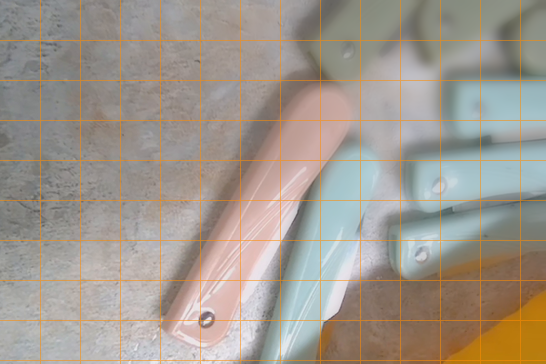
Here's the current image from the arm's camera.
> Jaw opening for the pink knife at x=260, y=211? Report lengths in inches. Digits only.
0.8
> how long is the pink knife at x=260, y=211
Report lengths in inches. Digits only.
3.8
